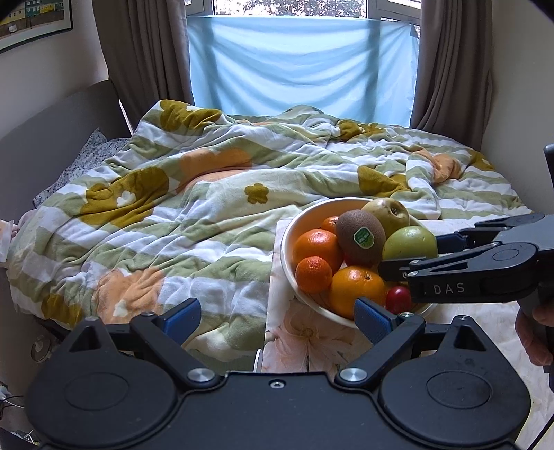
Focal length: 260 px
The spot at (x=345, y=92) is at a depth of 126 cm.
The spot at (x=143, y=78) is at a depth of 102 cm.
The spot at (x=426, y=313) is at a depth of 22 cm.
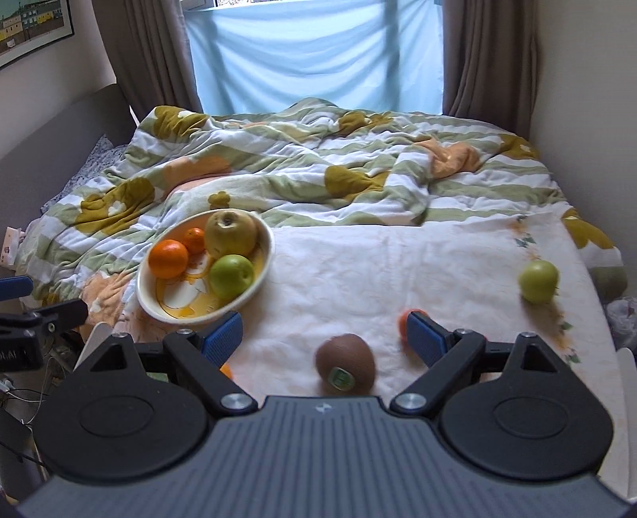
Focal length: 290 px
The spot at (x=456, y=133) is at a depth of 101 cm.
The spot at (x=273, y=128) is at a depth of 97 cm.
The spot at (x=431, y=18) is at a depth of 104 cm.
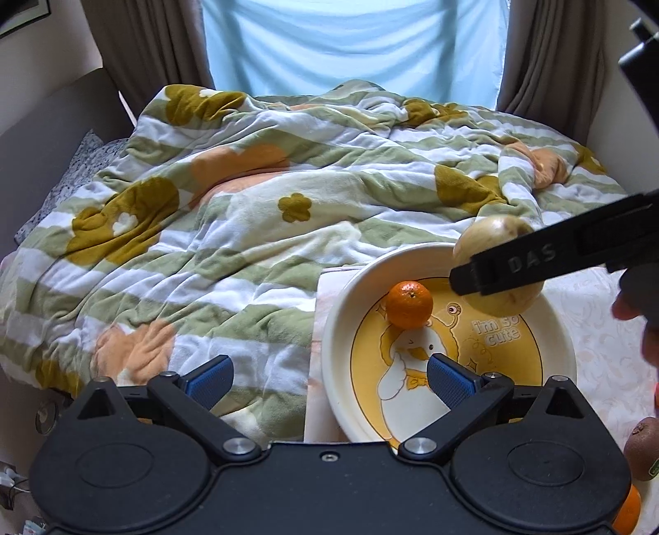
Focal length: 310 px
The spot at (x=456, y=78) is at a depth of 106 cm.
The spot at (x=102, y=397) is at a depth of 7 cm.
The spot at (x=217, y=439) is at a depth of 6 cm.
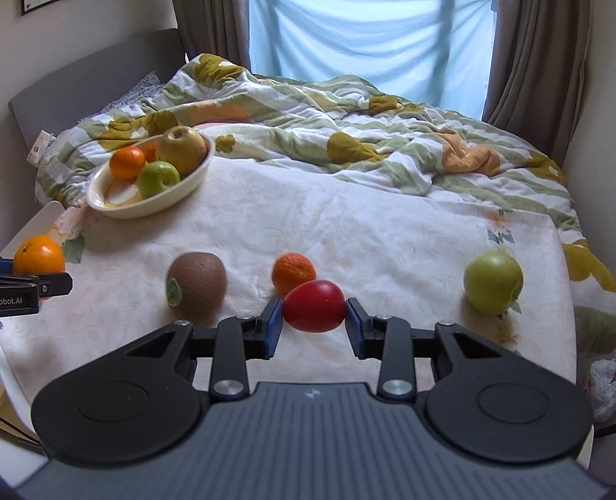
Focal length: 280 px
The spot at (x=178, y=192) is at a depth of 30 cm.
The spot at (x=490, y=88) is at a depth of 100 cm.
The spot at (x=389, y=9) is at a depth of 102 cm.
